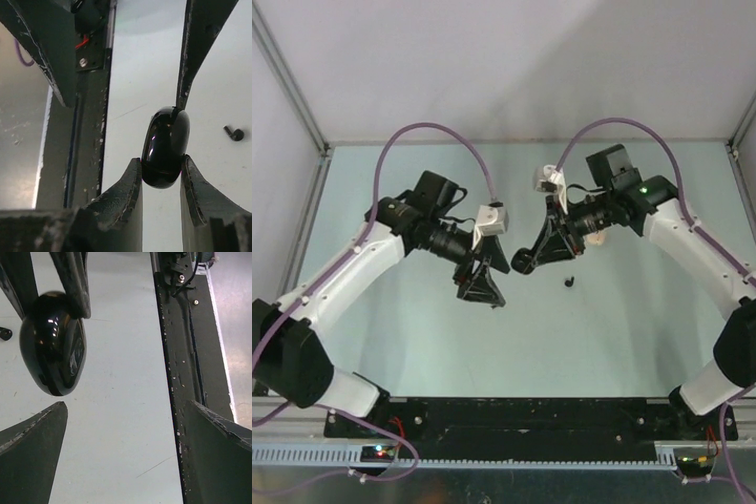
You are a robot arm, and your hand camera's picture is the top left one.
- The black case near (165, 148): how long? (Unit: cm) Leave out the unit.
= 4.4
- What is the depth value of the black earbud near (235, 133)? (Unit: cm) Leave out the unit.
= 36.3
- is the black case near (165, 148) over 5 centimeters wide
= Nope.
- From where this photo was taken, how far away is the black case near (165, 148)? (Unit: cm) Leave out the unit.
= 13.3
